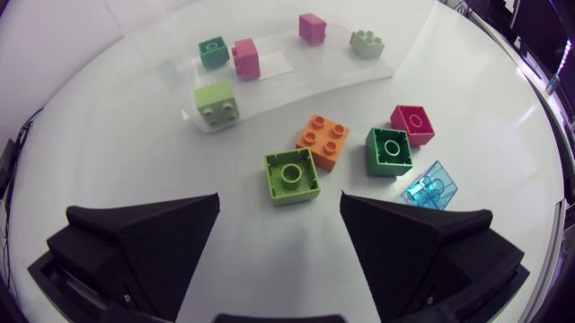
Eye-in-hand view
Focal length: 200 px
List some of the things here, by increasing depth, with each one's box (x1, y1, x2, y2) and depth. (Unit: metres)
- lime green toy block: [199, 37, 230, 69], 0.105 m
- red toy block: [299, 13, 327, 45], 0.113 m
- red toy block: [232, 39, 261, 80], 0.117 m
- translucent blue toy block: [402, 161, 457, 210], 0.117 m
- lime green toy block: [264, 147, 320, 205], 0.138 m
- lime green toy block: [349, 31, 385, 58], 0.141 m
- lime green toy block: [366, 127, 413, 176], 0.144 m
- orange toy block: [296, 114, 349, 171], 0.145 m
- lime green toy block: [195, 80, 239, 127], 0.145 m
- red toy block: [391, 105, 435, 147], 0.152 m
- clear plastic container: [102, 0, 436, 132], 0.181 m

